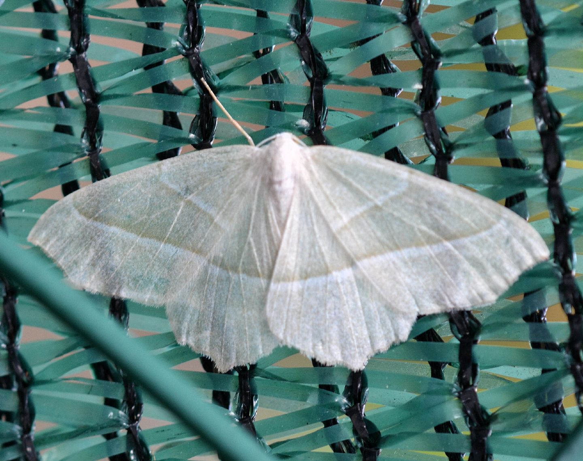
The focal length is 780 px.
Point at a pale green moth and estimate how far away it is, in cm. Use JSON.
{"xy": [287, 248], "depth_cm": 5.2}
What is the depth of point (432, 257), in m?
0.049
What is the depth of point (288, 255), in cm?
5.2
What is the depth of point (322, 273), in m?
0.051
